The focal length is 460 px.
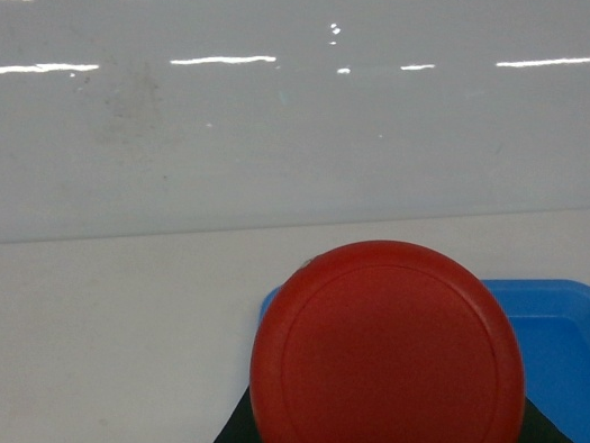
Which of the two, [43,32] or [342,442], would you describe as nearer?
[342,442]

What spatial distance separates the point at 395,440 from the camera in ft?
0.196

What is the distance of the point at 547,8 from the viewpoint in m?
0.499

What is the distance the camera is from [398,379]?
62mm

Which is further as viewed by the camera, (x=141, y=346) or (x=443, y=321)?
(x=141, y=346)

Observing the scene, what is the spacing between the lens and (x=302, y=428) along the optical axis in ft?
0.199

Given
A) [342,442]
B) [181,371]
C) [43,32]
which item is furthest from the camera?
[43,32]

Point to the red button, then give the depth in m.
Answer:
(387, 368), 0.063 m

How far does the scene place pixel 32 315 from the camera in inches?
19.11

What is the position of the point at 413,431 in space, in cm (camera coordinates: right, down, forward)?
(1.6, 2.8, 6.0)

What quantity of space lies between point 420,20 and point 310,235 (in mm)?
276

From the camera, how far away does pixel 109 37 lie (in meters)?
0.510

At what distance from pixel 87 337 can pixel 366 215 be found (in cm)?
34.6

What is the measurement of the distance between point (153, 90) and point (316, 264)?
0.513m

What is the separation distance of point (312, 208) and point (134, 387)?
292 millimetres

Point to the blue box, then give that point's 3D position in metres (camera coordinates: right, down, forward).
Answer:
(587, 343), at (0.268, 0.112, 0.395)

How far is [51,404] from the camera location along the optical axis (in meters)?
0.402

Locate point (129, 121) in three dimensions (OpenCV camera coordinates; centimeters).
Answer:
(-19.0, -11.5, 54.4)

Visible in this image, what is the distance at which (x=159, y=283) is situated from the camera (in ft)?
1.663
